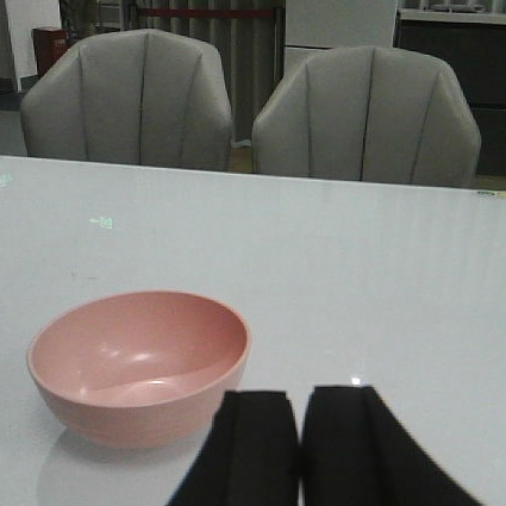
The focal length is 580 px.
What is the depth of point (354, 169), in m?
1.27
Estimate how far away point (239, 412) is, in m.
0.10
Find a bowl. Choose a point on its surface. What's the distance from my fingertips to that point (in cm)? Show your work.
Where the fingertips would meet: at (301, 432), depth ≈ 11.7 cm
Bowl: at (135, 369), depth ≈ 41.5 cm
Forward = object depth − fingertip depth = 41.5 − 11.7 = 29.8 cm
Right of the fingertips ≈ -11.0 cm
Down from the fingertips ≈ 3.7 cm
Straight-line distance = √(forward² + right² + down²) = √(29.8² + (-11.0)² + 3.7²) = 32.0 cm
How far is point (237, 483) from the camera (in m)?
0.08
